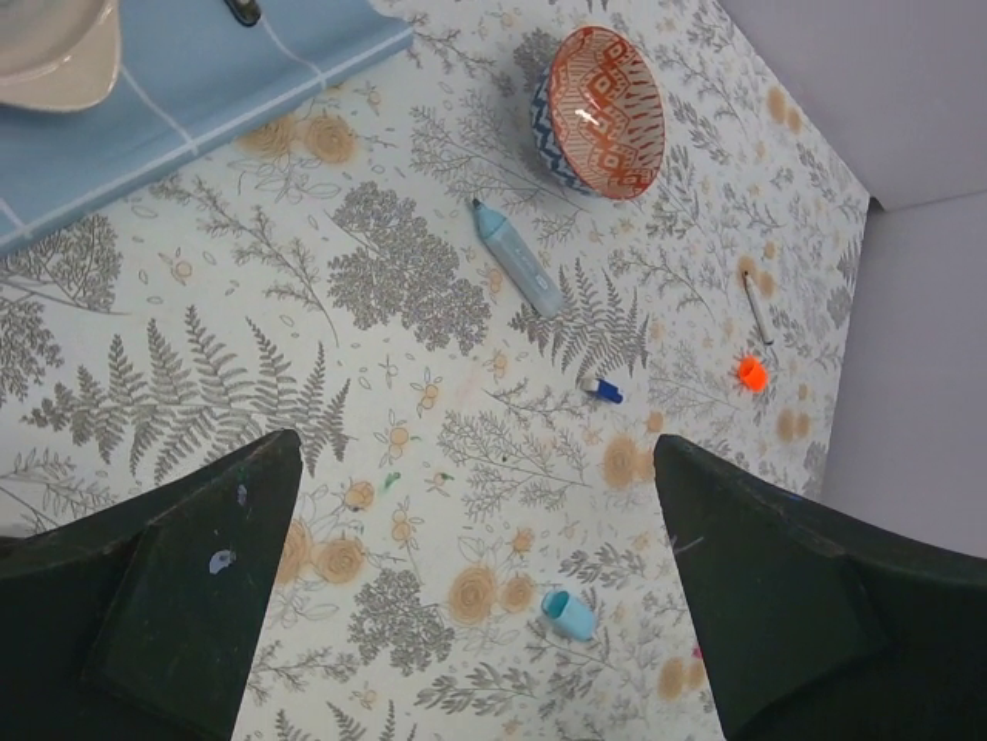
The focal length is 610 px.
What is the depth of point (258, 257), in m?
0.330
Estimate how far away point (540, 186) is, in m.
0.453
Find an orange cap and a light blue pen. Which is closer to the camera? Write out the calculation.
Orange cap: at (751, 374), depth ≈ 62.1 cm
Light blue pen: at (498, 235), depth ≈ 41.2 cm
Comparison: 41.2 < 62.1
Answer: light blue pen
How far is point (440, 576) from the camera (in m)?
0.402
